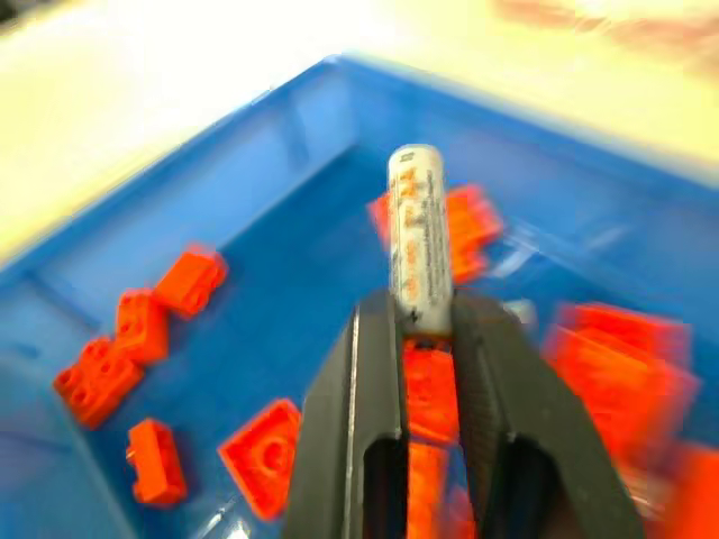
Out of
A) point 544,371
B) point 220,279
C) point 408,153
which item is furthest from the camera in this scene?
point 220,279

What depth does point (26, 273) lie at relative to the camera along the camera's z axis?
0.636ft

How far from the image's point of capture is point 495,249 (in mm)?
203

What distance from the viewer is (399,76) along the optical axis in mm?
196

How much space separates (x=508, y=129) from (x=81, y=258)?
19.8 cm

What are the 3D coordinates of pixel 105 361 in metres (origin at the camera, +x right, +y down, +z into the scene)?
(-0.116, 0.043, 0.205)

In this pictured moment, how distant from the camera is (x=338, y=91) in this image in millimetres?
241

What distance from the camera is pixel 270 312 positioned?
8.48 inches

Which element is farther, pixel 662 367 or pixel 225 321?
pixel 225 321

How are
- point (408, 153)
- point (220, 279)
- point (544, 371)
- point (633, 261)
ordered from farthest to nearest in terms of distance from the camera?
point (220, 279)
point (633, 261)
point (408, 153)
point (544, 371)

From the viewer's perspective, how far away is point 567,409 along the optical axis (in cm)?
6.2

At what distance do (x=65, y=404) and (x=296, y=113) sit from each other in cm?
18.3

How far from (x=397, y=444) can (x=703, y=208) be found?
0.132 m

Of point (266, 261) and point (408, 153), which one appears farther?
point (266, 261)

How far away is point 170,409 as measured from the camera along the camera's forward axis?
0.648 feet

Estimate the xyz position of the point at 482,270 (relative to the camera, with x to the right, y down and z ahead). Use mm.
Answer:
(58, 1, 199)

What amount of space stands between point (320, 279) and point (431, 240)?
0.124m

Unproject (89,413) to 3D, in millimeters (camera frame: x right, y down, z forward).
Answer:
(-117, 64, 194)

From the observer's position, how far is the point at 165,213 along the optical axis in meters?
0.224

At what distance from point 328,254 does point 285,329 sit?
4.4 centimetres

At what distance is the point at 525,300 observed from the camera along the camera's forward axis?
18.6 cm

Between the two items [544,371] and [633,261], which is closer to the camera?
[544,371]

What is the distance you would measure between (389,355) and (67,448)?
18.3 cm
